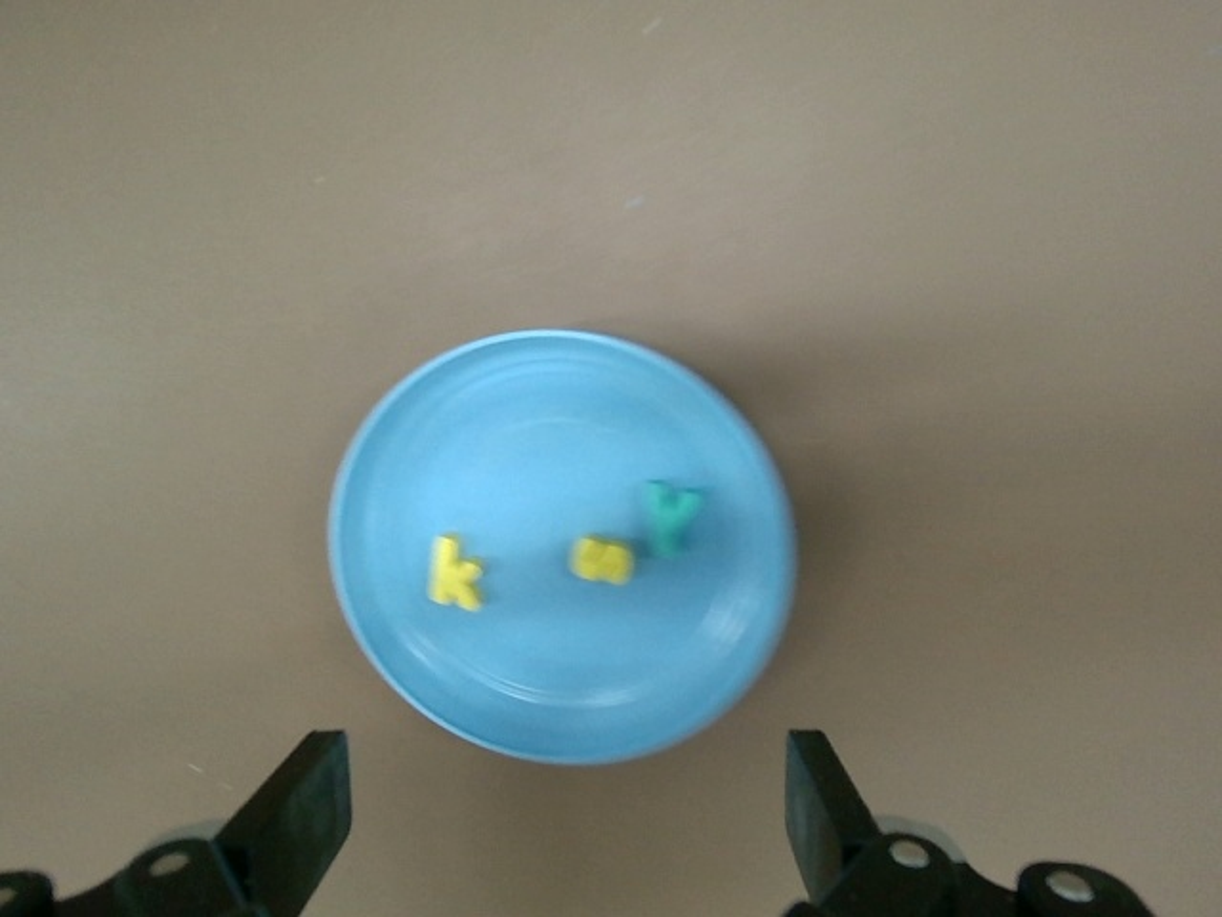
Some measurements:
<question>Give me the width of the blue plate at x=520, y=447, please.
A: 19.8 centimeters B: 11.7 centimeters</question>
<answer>A</answer>
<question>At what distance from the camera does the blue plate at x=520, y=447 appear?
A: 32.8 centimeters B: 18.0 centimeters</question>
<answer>A</answer>
